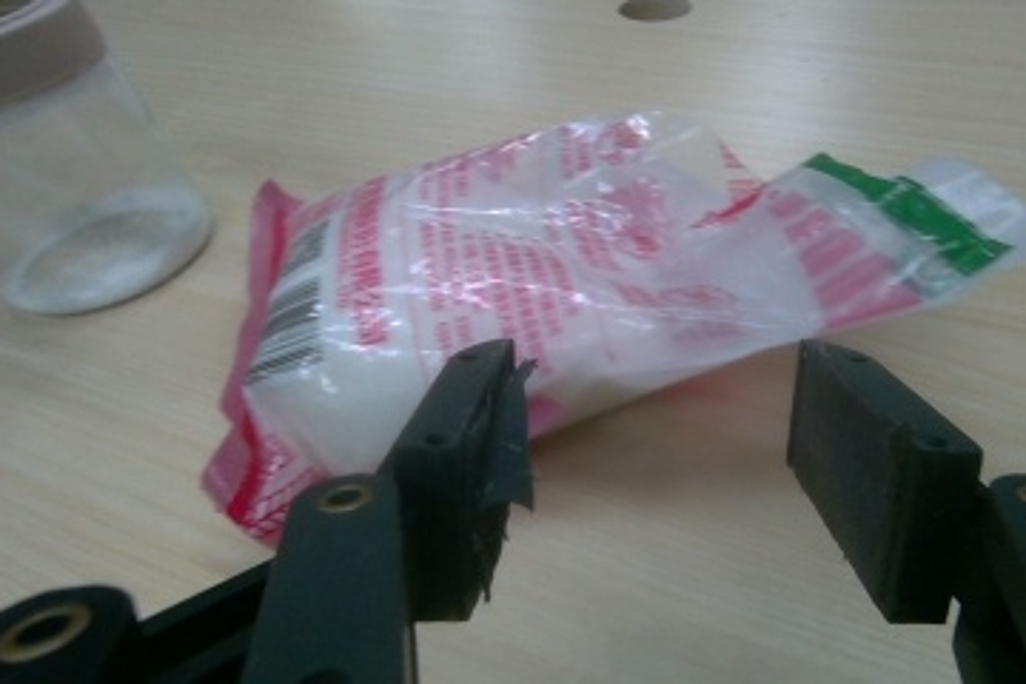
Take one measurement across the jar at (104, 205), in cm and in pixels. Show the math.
Real span ~ 9.4 cm
Edge pixels: (104, 38), (104, 306)
Apparent span = 306 - 38 = 268 px
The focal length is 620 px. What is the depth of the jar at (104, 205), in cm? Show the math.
Distance = focal length * real span / apparent span = 620 * 9.4 / 268 = 21.7 cm
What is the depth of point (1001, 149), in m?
0.267
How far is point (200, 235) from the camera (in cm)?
25.6
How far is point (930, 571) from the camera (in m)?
0.072
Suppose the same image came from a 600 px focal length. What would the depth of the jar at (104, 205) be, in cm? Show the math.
Distance = focal length * real span / apparent span = 600 * 9.4 / 268 = 21.0 cm
